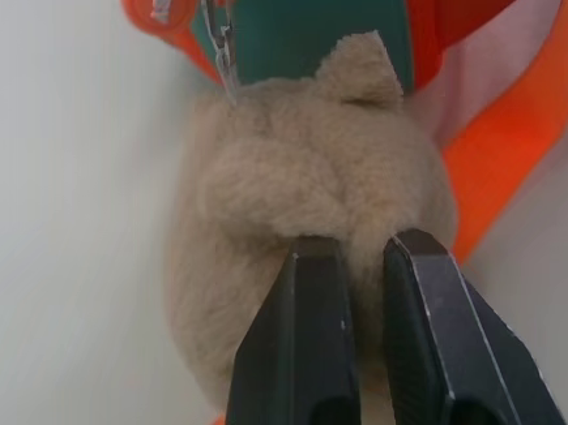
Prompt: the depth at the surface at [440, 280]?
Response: 0.071 m

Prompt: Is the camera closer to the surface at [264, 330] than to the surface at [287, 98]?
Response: yes

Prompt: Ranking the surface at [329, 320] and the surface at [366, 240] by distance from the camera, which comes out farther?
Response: the surface at [366, 240]

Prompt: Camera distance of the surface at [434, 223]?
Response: 0.102 m

